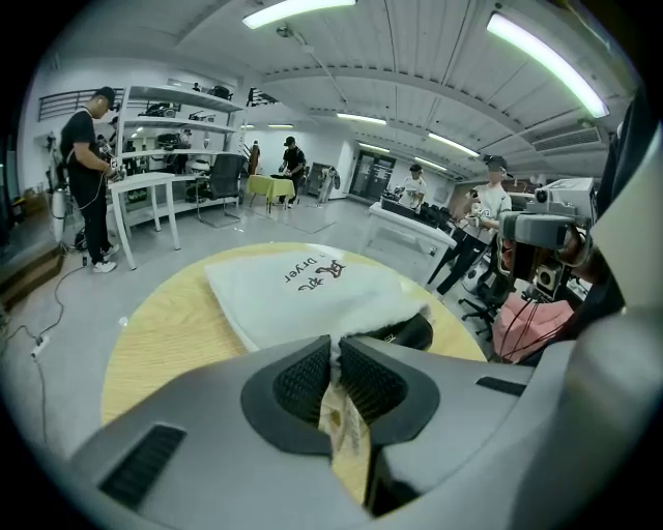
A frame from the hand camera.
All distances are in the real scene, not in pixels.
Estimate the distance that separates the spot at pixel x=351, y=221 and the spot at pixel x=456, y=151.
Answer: 13.4ft
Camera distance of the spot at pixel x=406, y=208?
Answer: 3.4ft
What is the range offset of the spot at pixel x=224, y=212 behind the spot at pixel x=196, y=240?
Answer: 2.8ft
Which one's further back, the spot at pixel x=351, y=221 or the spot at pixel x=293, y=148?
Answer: The spot at pixel x=351, y=221
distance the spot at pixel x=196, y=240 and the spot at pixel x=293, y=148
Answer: 9.4ft
